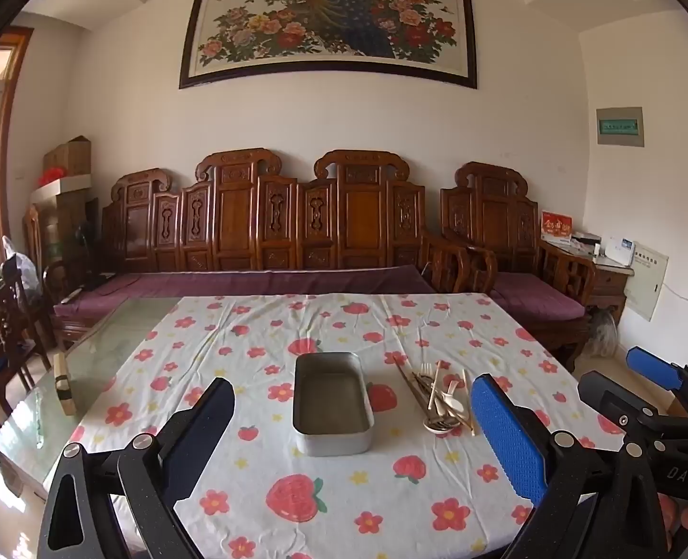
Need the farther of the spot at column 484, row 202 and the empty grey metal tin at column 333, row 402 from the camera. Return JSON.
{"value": "spot at column 484, row 202"}
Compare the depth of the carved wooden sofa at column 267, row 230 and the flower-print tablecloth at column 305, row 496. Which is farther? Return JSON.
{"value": "carved wooden sofa"}
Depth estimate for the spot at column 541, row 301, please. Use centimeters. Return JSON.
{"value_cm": 114.1}
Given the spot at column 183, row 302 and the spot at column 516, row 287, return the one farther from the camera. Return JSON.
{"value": "spot at column 516, row 287"}
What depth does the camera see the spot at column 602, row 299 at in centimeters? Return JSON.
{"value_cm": 123.0}
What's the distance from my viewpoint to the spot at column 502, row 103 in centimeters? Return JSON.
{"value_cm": 141.8}
